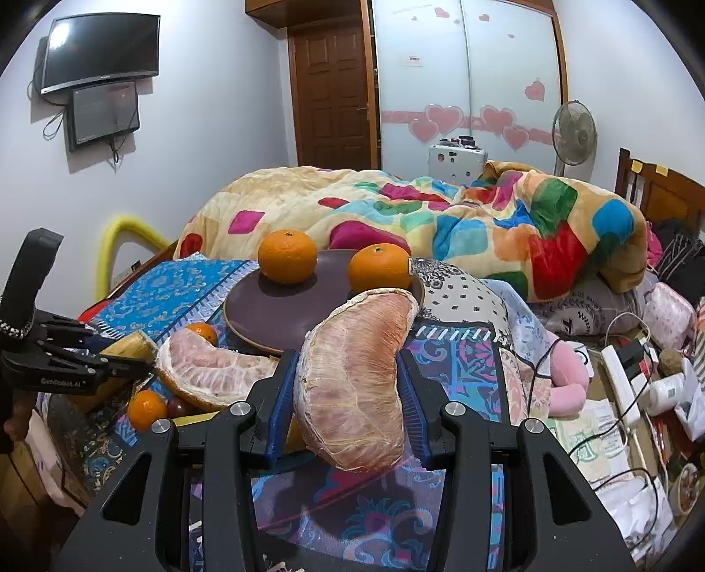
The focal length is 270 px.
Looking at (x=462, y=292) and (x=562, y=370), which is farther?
(x=562, y=370)

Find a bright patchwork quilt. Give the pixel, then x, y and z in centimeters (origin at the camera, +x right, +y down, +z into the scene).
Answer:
(441, 211), at (22.5, -18.7, 58.9)

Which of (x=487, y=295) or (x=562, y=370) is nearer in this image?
(x=487, y=295)

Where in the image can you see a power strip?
(621,379)

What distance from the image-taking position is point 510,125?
4.686 ft

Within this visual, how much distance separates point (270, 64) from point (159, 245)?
6.839 feet

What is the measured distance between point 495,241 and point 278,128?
101.15 inches

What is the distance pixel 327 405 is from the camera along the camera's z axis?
0.090 metres

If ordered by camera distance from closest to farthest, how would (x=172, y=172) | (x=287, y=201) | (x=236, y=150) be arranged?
(x=287, y=201) < (x=172, y=172) < (x=236, y=150)

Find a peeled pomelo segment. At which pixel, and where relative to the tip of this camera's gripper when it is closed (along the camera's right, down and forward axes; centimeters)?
[353,379], offset (0.2, -0.3, -2.9)

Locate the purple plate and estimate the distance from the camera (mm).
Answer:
[273,313], 261 mm

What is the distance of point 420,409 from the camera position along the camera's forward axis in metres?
0.078

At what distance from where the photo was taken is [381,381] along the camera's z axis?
0.105 meters

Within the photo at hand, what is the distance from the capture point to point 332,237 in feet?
1.660

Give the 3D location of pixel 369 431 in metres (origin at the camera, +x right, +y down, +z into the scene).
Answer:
(0.009, 0.050, 0.088)

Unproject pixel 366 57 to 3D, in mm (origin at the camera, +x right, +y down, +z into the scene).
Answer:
(163, -1726, 1450)

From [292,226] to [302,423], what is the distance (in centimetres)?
54.8

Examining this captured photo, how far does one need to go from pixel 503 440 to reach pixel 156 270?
514 mm

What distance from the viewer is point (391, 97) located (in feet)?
5.298

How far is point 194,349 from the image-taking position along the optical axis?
0.586ft

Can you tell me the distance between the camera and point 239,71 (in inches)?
60.70
